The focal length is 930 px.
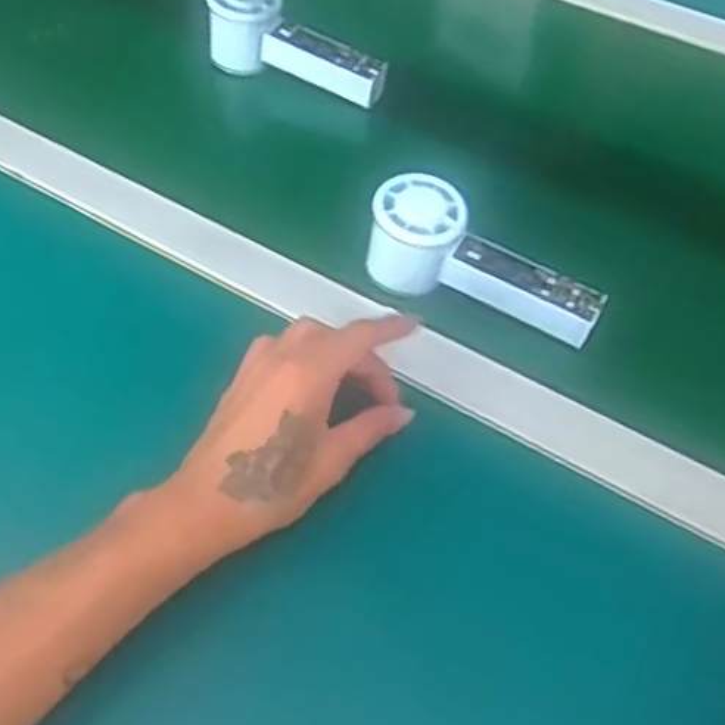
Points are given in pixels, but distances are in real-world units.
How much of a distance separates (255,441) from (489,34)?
2.246ft

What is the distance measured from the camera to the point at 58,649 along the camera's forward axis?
1.318ft

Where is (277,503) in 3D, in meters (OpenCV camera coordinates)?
(-0.042, 0.069, 0.464)

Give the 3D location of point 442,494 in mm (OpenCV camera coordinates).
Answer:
(45, 74, 533)

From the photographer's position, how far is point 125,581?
1.379 ft

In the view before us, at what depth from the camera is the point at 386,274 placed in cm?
59.2

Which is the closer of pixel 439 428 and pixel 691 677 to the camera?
pixel 691 677

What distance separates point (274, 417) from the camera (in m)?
0.457

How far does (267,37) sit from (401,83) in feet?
1.215

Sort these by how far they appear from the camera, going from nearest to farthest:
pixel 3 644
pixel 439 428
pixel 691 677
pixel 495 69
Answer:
1. pixel 3 644
2. pixel 691 677
3. pixel 439 428
4. pixel 495 69

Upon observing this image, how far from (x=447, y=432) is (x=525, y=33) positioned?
59.5cm

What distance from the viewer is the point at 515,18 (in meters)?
0.963

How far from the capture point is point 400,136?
1.096 metres

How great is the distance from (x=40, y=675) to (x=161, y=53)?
81.8 centimetres

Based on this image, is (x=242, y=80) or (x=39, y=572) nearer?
(x=39, y=572)

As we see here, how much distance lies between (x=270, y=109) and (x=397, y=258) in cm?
25.5

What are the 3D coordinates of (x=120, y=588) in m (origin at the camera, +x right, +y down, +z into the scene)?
(-0.109, 0.101, 0.419)

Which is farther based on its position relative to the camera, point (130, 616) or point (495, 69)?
point (495, 69)

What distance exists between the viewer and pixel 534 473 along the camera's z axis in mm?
536

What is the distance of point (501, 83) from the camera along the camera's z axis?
102.4cm

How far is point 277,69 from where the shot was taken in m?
0.739

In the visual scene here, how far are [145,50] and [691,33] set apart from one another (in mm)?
590

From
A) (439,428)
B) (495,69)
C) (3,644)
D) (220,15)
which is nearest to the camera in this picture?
(3,644)
